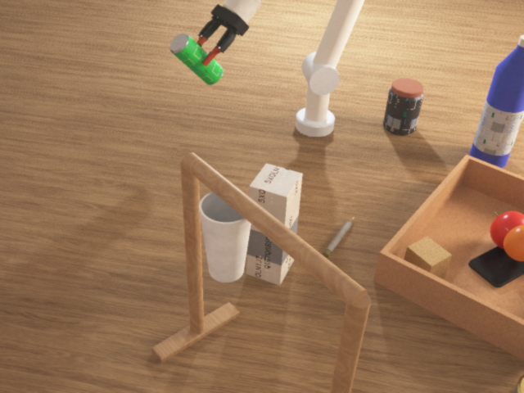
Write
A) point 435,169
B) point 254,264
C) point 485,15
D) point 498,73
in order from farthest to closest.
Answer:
point 485,15 → point 435,169 → point 498,73 → point 254,264

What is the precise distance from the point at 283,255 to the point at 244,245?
1.068 ft

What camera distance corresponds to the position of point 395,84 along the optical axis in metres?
1.491

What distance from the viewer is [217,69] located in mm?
1391

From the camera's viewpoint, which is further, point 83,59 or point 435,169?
point 83,59

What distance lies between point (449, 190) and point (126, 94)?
2.890 ft

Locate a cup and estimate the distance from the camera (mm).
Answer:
[223, 238], 746 mm

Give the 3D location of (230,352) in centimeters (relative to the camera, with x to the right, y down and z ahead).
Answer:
(-5.2, 25.8, 100.9)

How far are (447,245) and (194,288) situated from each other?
55.5cm

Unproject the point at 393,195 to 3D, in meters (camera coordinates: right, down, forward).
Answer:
(0.291, -0.003, 1.351)

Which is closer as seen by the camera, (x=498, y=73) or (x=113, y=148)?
(x=498, y=73)

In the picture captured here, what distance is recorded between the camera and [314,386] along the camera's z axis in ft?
3.169

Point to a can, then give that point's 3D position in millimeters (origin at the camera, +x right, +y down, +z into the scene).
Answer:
[196, 58], at (-145, -304, 1342)

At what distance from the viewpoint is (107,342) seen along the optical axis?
1.016 metres

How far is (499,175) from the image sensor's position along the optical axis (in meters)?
1.318

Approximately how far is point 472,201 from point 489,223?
74mm

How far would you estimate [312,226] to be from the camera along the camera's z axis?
1.261m

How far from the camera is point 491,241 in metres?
1.240

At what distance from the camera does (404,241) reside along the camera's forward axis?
3.832ft
